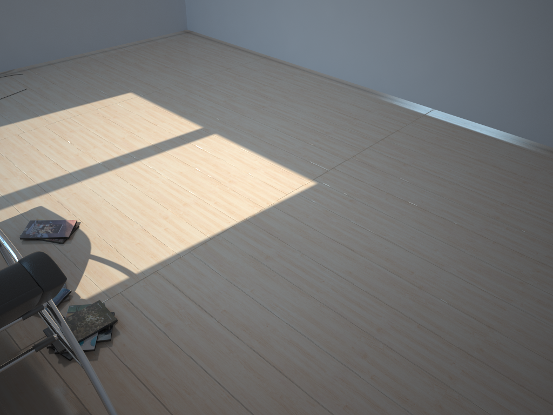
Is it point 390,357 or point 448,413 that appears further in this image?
point 390,357

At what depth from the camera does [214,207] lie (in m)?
3.46

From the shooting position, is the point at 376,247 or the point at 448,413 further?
the point at 376,247

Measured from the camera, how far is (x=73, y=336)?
78.0 inches

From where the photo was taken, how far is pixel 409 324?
8.54 ft

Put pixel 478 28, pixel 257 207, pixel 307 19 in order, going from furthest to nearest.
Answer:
pixel 307 19 → pixel 478 28 → pixel 257 207

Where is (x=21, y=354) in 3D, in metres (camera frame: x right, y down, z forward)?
(-1.07, 0.62, 2.02)

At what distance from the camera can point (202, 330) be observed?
8.32 feet

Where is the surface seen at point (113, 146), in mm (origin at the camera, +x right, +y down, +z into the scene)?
(-1423, -536, 4185)

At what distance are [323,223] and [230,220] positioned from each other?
0.64 metres

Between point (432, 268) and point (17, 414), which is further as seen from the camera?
point (432, 268)

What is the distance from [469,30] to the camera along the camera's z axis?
14.3 feet

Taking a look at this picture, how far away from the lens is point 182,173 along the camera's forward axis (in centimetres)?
384

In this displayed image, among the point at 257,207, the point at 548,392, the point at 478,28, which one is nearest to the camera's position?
the point at 548,392

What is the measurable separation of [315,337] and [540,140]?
10.2 feet

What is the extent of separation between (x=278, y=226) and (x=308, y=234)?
0.70ft

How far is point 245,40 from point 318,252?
420 cm

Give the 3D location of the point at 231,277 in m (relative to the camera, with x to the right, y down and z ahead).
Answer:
(-0.27, 0.42, 2.87)

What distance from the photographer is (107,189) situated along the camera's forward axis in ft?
11.9

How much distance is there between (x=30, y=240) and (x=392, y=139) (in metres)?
3.09

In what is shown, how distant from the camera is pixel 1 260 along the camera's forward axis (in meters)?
2.94

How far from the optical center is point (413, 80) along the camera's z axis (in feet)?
16.2

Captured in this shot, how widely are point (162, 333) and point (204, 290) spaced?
0.37 m
